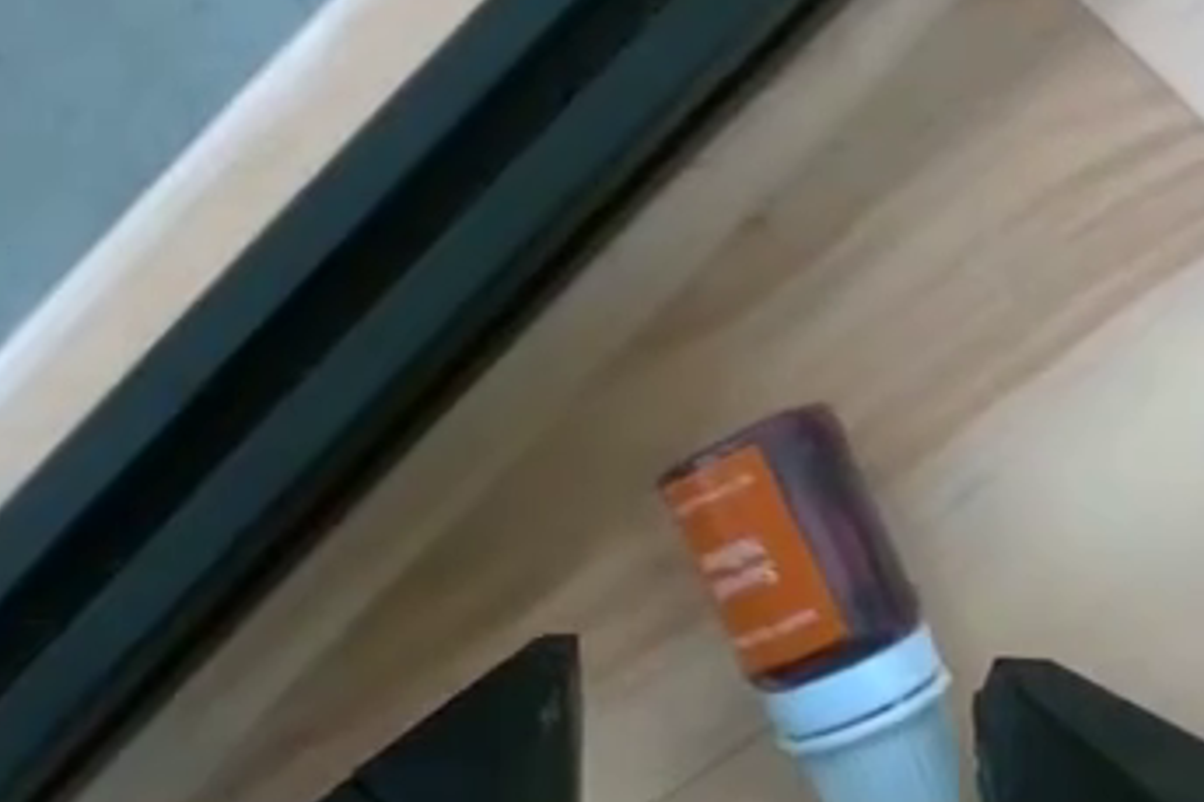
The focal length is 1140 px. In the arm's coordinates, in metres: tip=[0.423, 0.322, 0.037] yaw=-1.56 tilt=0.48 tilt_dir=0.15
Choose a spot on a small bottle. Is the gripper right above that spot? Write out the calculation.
Small bottle: pixel (810, 632)
Where the gripper would land: (793, 691)
Gap right in the image ≈ 0.001 m
Gap up in the image ≈ 0.006 m
Image right, in the arm's axes = (cos(yaw), sin(yaw)) = (cos(-1.56), sin(-1.56)) = (0.011, -1.000)
Image up, in the arm's axes = (-sin(yaw), cos(yaw)) = (1.000, 0.011)
Move = gap right × image right + gap up × image up = 0.001 × (0.011, -1.000) + 0.006 × (1.000, 0.011) = (0.006, -0.001) m
Goal = tip + move = (0.423, 0.322) + (0.006, -0.001) = (0.429, 0.321) m
Distance to move = √(0.006² + (-0.001)²) = 0.006 m
Lined up (within 0.02 m)? 0.006 < 0.02, so yes
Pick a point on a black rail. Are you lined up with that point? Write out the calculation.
Black rail: pixel (365, 271)
Where the gripper would land: (793, 691)
Gap right in the image ≈ -0.040 m
Gap up in the image ≈ 0.040 m
Image right, in the arm's axes = (cos(yaw), sin(yaw)) = (cos(-1.56), sin(-1.56)) = (0.011, -1.000)
Image up, in the arm's axes = (-sin(yaw), cos(yaw)) = (1.000, 0.011)
Move = gap right × image right + gap up × image up = -0.040 × (0.011, -1.000) + 0.040 × (1.000, 0.011) = (0.040, 0.040) m
Goal = tip + move = (0.423, 0.322) + (0.040, 0.040) = (0.463, 0.362) m
Distance to move = √(0.040² + 0.040²) = 0.057 m
Lined up (within 0.02 m)? 0.057 ≥ 0.02, so no
